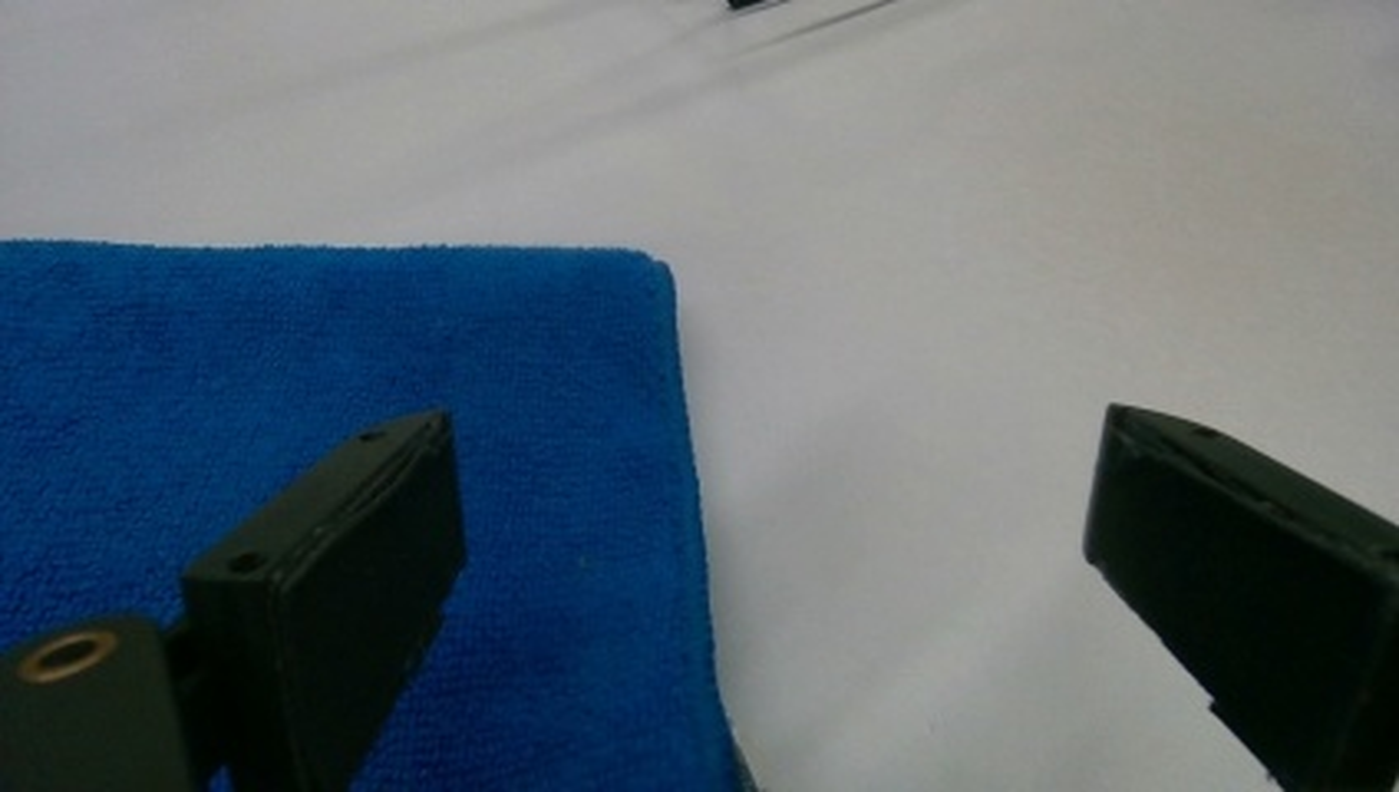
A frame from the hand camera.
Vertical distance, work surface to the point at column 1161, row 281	0 millimetres.
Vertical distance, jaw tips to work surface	39 millimetres.
